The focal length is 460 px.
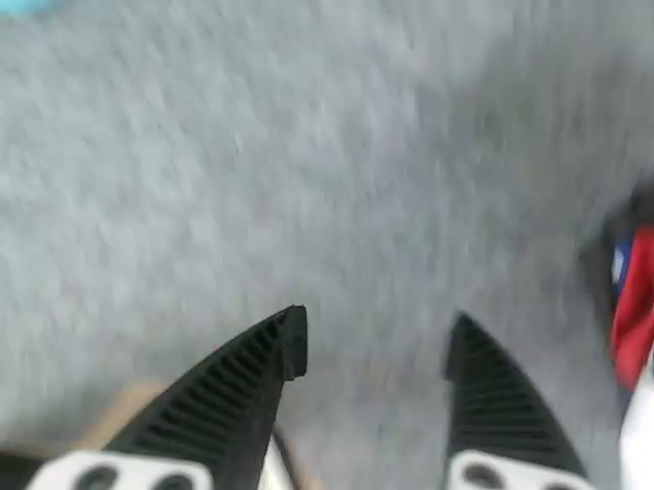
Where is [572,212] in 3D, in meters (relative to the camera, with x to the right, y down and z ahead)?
(0.111, -0.015, 0.218)

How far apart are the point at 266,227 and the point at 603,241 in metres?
0.162

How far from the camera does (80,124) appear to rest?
203 millimetres

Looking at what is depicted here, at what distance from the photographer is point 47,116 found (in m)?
0.202

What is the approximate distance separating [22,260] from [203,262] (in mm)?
88

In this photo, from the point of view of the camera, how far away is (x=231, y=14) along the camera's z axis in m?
0.189

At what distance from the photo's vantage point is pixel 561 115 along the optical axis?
20.3cm

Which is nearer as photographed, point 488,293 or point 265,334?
point 265,334

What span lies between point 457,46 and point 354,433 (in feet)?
0.664

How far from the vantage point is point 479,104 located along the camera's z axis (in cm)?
20.1

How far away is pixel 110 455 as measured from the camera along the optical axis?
0.074m

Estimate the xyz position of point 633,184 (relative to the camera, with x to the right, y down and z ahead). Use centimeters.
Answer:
(13.7, -2.8, 21.4)

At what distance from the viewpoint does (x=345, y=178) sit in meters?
0.211

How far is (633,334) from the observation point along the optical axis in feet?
0.692

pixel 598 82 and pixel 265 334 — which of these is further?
pixel 598 82

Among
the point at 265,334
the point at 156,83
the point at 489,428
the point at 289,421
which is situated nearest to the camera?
the point at 489,428

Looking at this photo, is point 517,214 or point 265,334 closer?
point 265,334

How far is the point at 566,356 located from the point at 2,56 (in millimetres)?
300

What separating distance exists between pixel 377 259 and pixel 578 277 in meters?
0.100

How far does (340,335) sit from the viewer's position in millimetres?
238

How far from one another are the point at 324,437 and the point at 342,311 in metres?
0.078

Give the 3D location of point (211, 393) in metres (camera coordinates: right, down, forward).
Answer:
(-0.026, 0.030, 0.095)

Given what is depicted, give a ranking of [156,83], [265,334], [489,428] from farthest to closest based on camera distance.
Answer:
[156,83], [265,334], [489,428]
